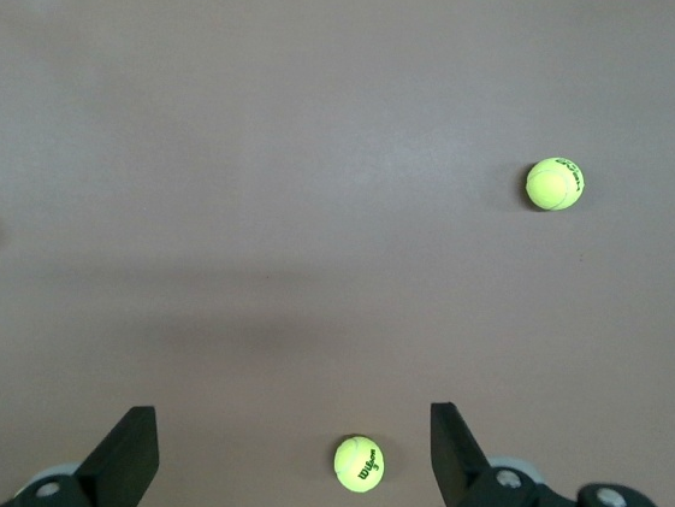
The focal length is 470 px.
Query: Quick one: depth of the tennis ball seen at column 360, row 463? Answer in centimeters.
Result: 61.6 cm.
Query: Range to the spot at column 471, row 19? Answer in centimeters.
Result: 60.6 cm.
Query: I need to know if the spot at column 379, row 423 is closer than 30 cm to the camera. True or false?
Result: False.
Query: Looking at this photo, what's the depth of the spot at column 599, row 42? Answer in centimeters.
Result: 60.8 cm.
Query: So how far away from us is the spot at column 575, row 314 in this picture? Answer in centimeters.
Result: 65.1 cm.
Query: Find the distance between the spot at column 590, row 107 and the camera. Answer in centimeters.
Result: 61.8 cm.
